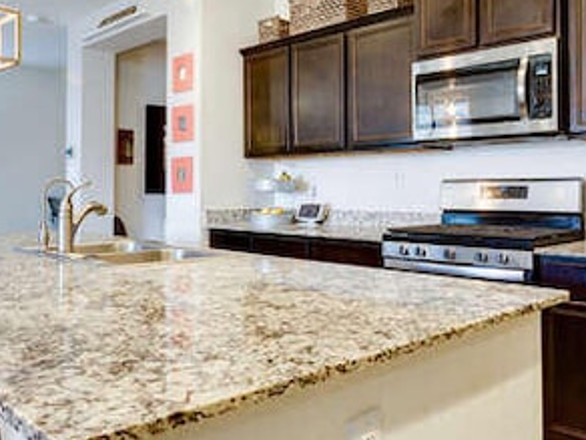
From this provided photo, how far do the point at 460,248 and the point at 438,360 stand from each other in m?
1.70

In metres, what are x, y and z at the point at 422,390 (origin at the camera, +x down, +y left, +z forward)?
(0.30, -0.23, 1.07)

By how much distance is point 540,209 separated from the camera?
3025 mm

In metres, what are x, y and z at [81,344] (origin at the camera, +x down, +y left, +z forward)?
(0.19, 0.33, 0.94)

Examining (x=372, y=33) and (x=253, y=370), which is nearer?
(x=253, y=370)

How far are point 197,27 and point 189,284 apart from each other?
10.2 feet

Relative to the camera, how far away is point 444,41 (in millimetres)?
3040

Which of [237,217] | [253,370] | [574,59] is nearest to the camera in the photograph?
[253,370]

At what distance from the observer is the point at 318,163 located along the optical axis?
4306 millimetres

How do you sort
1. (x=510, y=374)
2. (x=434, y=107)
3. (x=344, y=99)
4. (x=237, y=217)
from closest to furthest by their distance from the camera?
1. (x=510, y=374)
2. (x=434, y=107)
3. (x=344, y=99)
4. (x=237, y=217)

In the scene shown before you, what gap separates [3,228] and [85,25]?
3228 mm

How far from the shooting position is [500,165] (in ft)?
10.7

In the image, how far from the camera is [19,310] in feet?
4.01

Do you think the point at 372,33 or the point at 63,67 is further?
the point at 63,67

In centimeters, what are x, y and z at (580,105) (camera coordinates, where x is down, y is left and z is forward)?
(-51, -129, 261)

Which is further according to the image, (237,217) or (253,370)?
(237,217)

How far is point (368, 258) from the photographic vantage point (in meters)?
3.19

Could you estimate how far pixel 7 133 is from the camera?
734 cm

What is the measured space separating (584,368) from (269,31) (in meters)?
3.02

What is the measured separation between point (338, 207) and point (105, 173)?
8.50 ft

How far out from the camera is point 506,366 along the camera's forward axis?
4.19ft

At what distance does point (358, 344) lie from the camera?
931mm

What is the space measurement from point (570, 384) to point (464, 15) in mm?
1795
